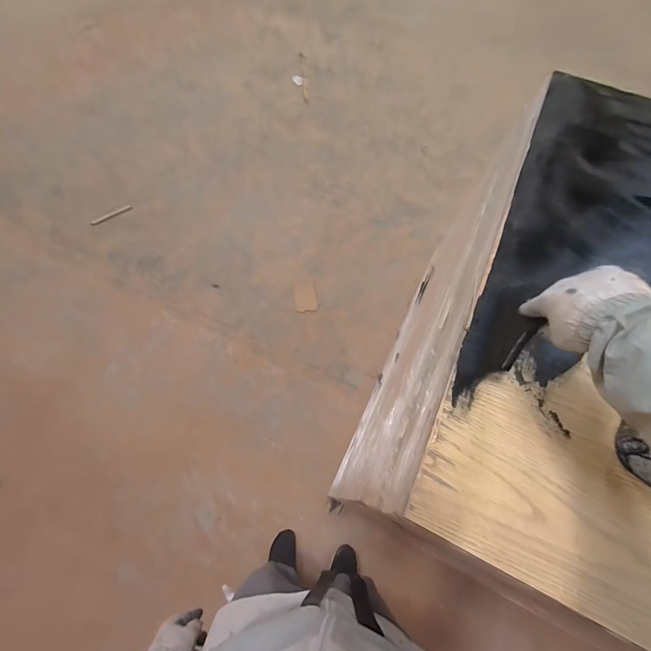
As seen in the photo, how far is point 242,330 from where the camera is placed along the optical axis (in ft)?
5.208

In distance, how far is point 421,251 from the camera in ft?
5.722

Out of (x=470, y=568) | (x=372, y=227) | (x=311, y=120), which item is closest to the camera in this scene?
(x=470, y=568)

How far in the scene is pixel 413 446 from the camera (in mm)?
493

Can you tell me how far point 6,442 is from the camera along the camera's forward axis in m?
1.288

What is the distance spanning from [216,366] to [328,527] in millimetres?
824

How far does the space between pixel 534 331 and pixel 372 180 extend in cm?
173.7

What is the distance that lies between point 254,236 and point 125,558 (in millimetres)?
1521

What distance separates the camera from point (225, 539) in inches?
46.24

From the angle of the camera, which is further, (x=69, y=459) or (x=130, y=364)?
(x=130, y=364)

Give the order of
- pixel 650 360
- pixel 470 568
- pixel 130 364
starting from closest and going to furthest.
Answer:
1. pixel 650 360
2. pixel 470 568
3. pixel 130 364

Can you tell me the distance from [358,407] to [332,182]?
1.327m

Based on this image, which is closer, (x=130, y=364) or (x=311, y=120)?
(x=130, y=364)

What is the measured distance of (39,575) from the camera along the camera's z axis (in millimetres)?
1160

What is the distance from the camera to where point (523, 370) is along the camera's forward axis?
0.525 meters

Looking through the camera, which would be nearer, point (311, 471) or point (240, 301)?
point (311, 471)

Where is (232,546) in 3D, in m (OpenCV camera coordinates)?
(-0.335, 0.793, 1.166)

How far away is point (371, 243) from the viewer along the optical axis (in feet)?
5.886

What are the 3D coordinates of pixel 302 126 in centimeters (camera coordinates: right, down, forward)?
(-14.1, -123.6, 201.7)

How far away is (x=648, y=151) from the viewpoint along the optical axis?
0.764m

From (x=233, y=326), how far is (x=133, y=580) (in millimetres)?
1052

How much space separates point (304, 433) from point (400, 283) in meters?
0.880

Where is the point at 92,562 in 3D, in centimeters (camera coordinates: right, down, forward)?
(-87.2, 88.9, 121.8)
